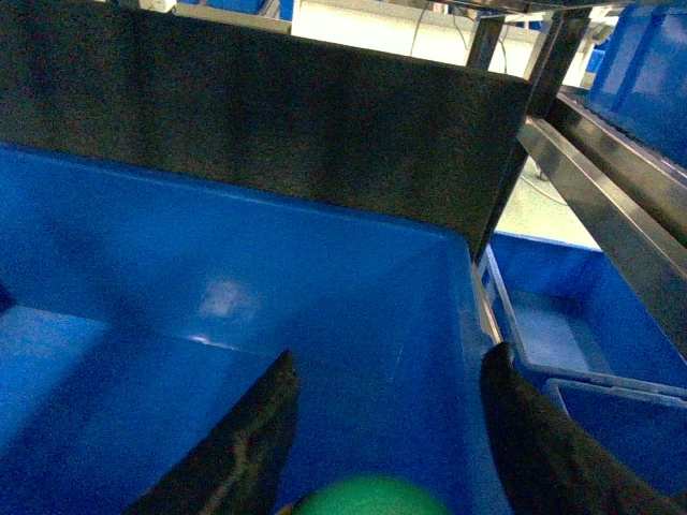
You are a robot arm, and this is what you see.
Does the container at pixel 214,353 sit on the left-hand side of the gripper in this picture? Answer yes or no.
Yes
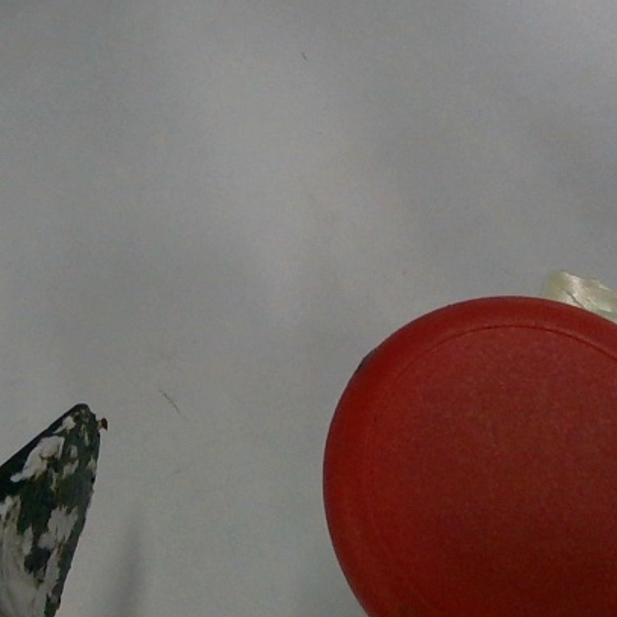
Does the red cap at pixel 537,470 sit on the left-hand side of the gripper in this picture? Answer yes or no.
No
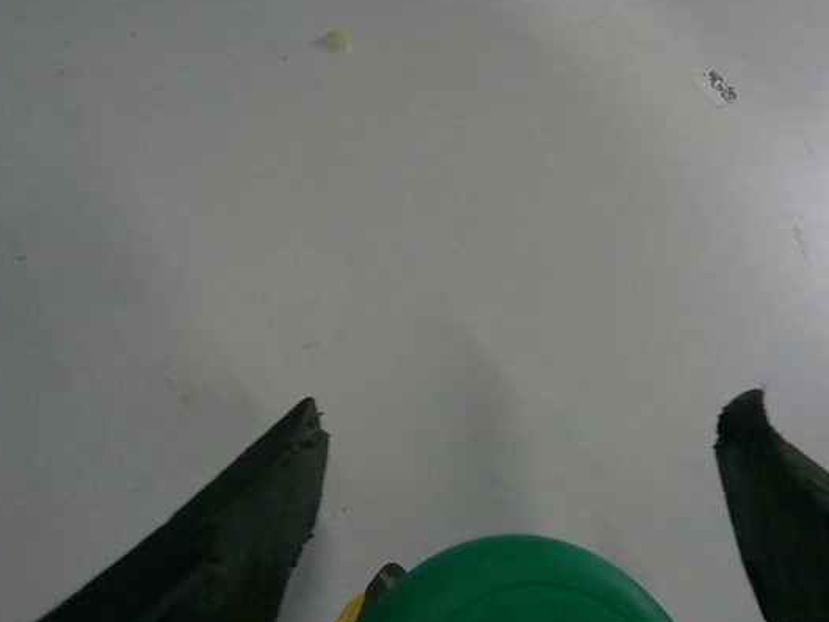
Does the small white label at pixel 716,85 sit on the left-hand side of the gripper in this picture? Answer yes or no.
No
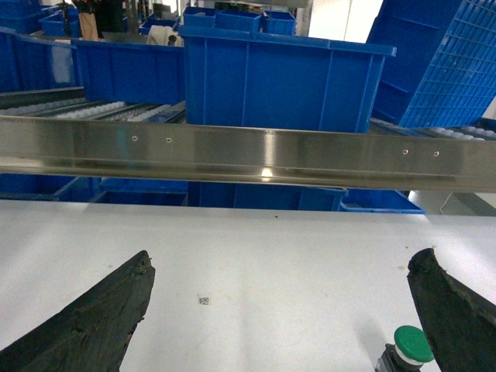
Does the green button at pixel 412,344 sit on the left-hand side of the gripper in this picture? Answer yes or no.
No
